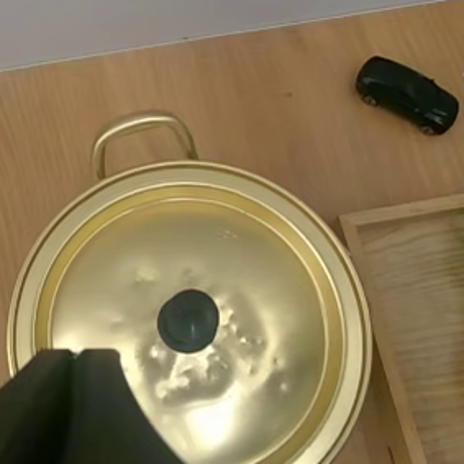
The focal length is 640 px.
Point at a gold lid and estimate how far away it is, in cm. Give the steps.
Pixel: (253, 313)
Edge pixels: (49, 223), (361, 404)
Apparent size = sqrt((361 - 49)**2 + (404 - 223)**2) = 361 px
Real size ~ 17.1 cm
Distance = focal length * real size / apparent size = 640 * 17.1 / 361 = 30.3 cm
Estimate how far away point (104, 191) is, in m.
0.325
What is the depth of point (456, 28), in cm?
44.6
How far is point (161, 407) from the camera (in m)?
0.290
